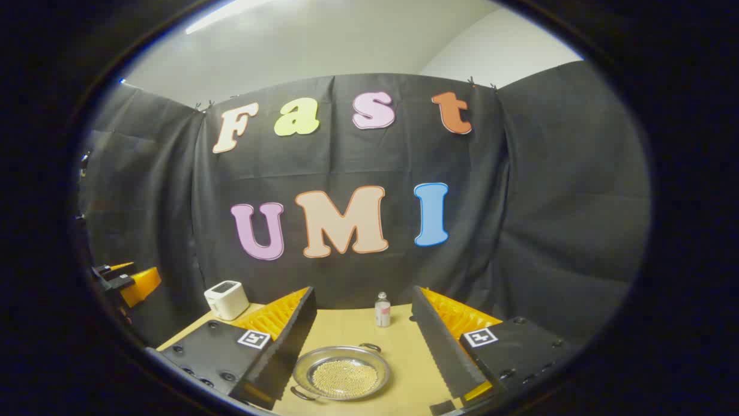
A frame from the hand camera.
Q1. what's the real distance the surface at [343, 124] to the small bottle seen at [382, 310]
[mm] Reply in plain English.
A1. Looks like 885 mm.

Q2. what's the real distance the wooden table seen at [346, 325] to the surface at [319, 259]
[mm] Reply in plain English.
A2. Looks like 352 mm.

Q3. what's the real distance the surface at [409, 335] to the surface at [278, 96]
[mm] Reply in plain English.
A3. Looks like 1357 mm.

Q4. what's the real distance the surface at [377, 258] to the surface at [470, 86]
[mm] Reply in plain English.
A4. Looks like 1235 mm.

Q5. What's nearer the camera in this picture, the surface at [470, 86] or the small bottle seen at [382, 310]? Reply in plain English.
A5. Should be the small bottle seen at [382, 310].

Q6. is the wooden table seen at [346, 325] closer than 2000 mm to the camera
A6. Yes.

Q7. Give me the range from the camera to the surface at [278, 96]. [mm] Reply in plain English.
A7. It's 737 mm away.

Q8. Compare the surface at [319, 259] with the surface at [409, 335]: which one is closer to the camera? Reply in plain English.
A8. The surface at [409, 335].

